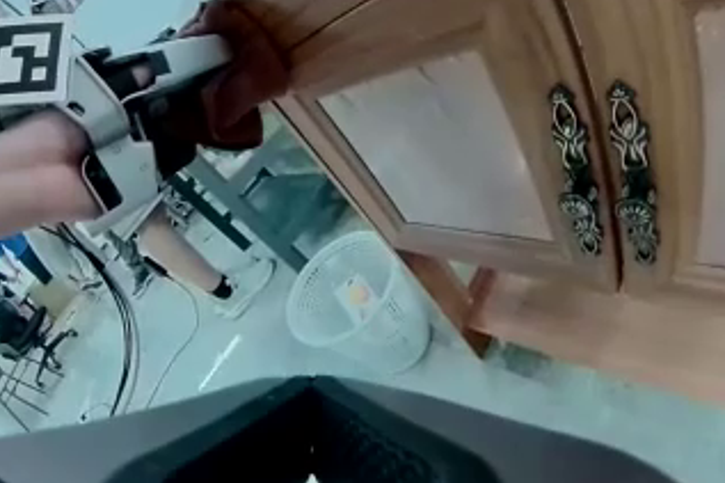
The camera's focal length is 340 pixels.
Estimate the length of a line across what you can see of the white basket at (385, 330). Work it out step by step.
Physical span ≈ 32.9 cm
Opposite edges: (310, 261), (412, 363)
Apparent span = √((412 − 310)² + (363 − 261)²) = 144 px
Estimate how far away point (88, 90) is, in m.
0.192
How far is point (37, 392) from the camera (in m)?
2.395
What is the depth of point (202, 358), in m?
1.311
